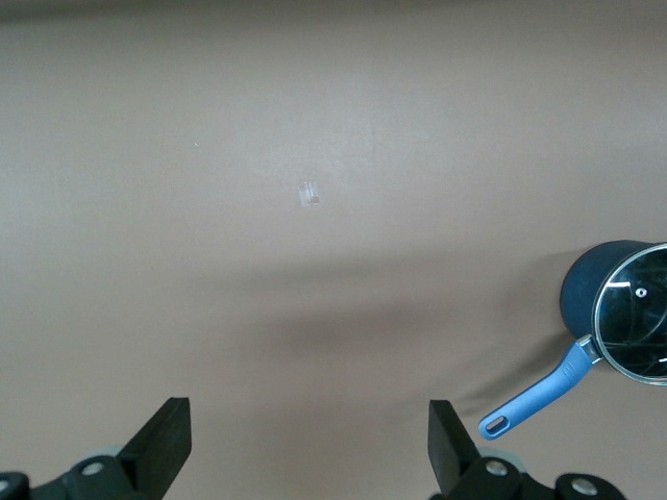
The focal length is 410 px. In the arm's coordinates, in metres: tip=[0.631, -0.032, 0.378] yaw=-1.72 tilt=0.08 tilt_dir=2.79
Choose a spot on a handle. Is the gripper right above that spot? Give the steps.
Handle: at (577, 361)
Going straight down, the gripper lands at: (333, 255)
Error right in the picture ~ 0.292 m
Error up in the picture ~ -0.121 m
Picture right, in the arm's axes = (cos(yaw), sin(yaw)) = (cos(-1.72), sin(-1.72)) = (-0.149, -0.989)
Picture up, in the arm's axes = (-sin(yaw), cos(yaw)) = (0.989, -0.149)
Move = error right * picture right + error up * picture up = 0.292 * (-0.149, -0.989) + (-0.121) * (0.989, -0.149) = (-0.163, -0.271) m
New position = tip + move = (0.631, -0.032) + (-0.163, -0.271) = (0.468, -0.303) m
Distance to move = sqrt((-0.163)**2 + (-0.271)**2) = 0.316 m
Lined up (within 0.02 m)? 0.316 >= 0.02, so no
